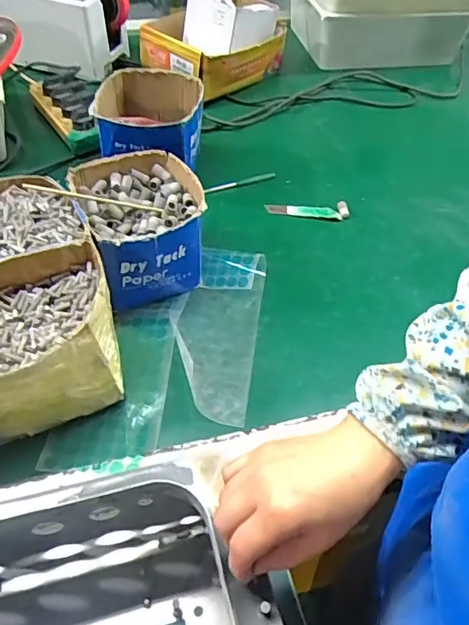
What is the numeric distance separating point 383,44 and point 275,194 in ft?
1.523

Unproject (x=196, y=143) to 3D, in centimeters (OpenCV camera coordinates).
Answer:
(-5.4, -24.1, 73.6)

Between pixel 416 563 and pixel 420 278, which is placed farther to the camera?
pixel 420 278

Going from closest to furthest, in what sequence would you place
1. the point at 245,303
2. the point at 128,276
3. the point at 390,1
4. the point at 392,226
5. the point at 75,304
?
the point at 75,304 < the point at 128,276 < the point at 245,303 < the point at 392,226 < the point at 390,1

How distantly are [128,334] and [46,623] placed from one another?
0.281 meters

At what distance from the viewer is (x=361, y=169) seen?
32.08 inches

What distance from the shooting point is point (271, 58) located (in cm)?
93.0

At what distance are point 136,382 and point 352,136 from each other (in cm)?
58.3

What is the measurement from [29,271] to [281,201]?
0.385m

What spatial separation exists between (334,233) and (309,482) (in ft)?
1.546

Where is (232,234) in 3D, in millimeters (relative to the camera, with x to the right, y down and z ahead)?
(-2, -107, 711)

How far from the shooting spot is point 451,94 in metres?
0.974

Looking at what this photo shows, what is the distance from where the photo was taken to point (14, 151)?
2.665 feet

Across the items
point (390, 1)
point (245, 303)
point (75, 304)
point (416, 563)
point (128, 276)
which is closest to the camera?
point (416, 563)

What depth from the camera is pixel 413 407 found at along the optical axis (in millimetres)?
322

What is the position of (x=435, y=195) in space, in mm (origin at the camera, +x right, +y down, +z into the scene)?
(305, -178, 789)

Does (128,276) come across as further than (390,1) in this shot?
No

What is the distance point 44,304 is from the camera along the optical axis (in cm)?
52.0

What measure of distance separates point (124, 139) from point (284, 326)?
12.89 inches

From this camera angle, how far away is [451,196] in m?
0.792

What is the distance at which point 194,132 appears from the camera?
71.2cm

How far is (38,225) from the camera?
0.546m
